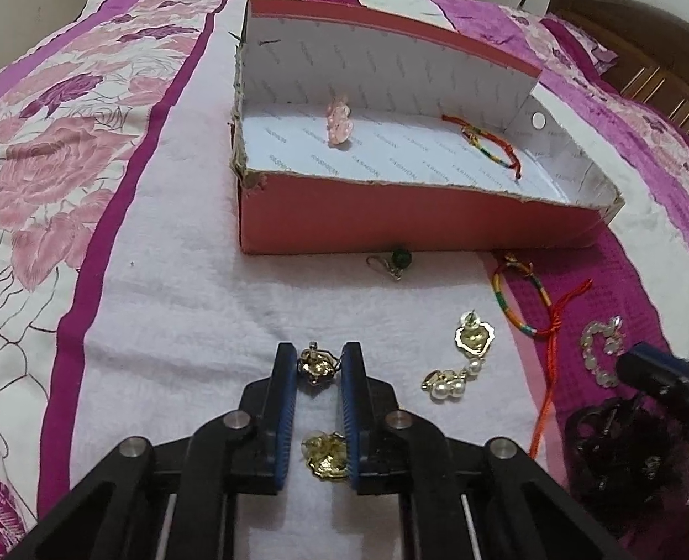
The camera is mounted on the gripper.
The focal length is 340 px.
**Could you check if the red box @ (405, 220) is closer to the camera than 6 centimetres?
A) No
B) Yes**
A) No

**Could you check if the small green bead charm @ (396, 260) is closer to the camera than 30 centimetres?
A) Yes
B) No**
A) Yes

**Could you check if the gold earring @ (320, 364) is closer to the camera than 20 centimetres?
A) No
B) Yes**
B) Yes

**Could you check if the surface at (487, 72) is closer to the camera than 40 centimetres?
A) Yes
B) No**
A) Yes

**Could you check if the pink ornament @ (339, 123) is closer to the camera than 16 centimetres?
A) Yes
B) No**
B) No

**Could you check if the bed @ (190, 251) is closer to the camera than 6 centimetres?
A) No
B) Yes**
A) No

